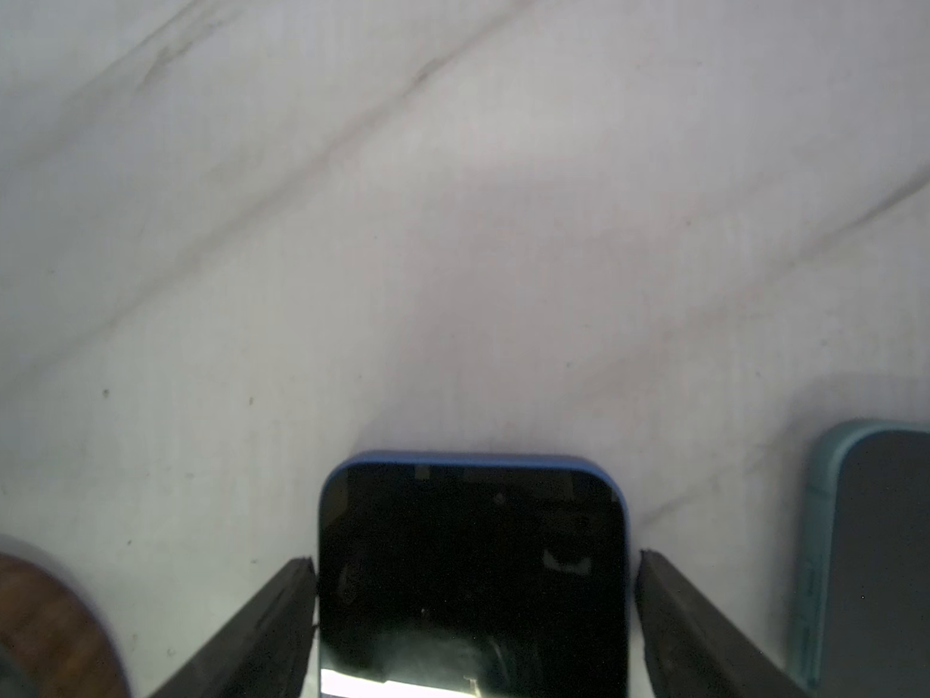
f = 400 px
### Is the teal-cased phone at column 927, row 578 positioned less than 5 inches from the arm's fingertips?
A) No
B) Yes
B

